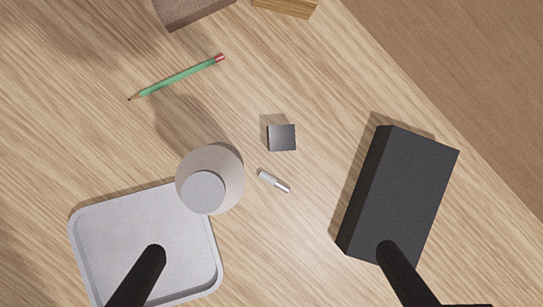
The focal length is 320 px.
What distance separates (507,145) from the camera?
4.577 ft

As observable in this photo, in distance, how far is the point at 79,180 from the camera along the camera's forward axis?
0.387 meters

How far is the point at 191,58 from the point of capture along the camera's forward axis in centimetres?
39.1

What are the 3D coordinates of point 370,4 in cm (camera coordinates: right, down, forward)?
(40.2, -60.4, 129.4)

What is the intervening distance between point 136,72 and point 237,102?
0.126m

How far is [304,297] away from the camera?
42.6 centimetres

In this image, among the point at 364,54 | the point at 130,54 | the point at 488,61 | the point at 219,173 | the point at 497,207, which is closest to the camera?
the point at 219,173

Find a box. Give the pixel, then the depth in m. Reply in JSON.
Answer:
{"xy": [396, 194], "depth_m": 0.381}

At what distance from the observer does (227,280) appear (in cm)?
41.4

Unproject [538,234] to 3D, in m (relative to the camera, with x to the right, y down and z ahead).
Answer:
(0.380, 0.116, 0.454)

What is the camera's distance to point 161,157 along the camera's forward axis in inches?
15.56

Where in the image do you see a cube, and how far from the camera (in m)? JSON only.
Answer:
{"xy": [281, 137], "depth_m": 0.377}

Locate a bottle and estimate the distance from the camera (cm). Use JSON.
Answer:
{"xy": [207, 182], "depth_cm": 22.1}

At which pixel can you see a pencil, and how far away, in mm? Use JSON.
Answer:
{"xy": [178, 77], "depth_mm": 384}

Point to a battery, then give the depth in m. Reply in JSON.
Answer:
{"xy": [274, 181], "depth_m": 0.401}

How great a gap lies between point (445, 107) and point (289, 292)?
48.71 inches

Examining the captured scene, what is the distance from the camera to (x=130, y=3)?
0.380 m

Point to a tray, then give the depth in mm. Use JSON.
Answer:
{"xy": [139, 225], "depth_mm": 395}

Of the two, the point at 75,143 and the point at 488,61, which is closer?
the point at 75,143

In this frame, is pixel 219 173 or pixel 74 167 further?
pixel 74 167

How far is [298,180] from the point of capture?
41.4 centimetres

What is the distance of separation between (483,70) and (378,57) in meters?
1.240

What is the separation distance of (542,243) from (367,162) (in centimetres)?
29.3
